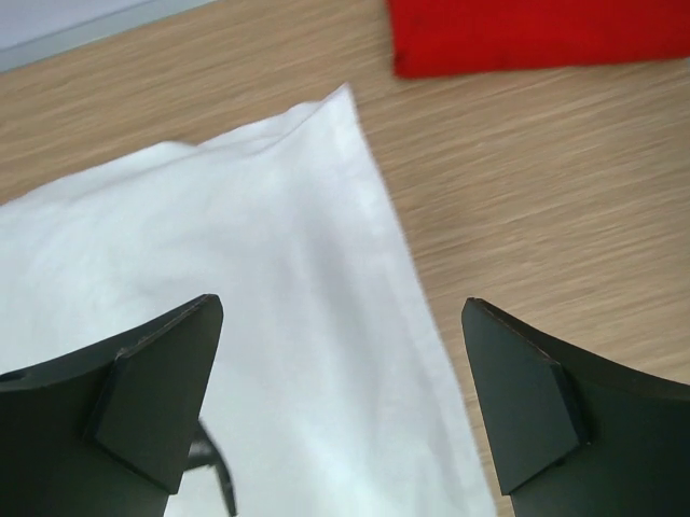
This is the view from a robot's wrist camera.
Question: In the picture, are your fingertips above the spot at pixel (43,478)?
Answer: Yes.

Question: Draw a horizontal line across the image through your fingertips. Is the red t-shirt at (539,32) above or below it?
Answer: The red t-shirt at (539,32) appears above the fingertips in the image.

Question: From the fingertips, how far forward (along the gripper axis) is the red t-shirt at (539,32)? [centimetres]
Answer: 26.1 centimetres or so.

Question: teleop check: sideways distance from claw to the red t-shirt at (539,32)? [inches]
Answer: About 6.0 inches to the right.

